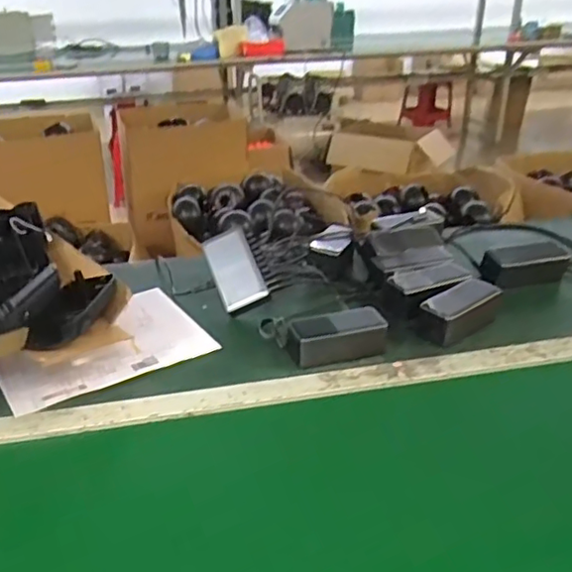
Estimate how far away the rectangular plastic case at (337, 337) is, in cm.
83.8
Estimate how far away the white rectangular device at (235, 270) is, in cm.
94.8
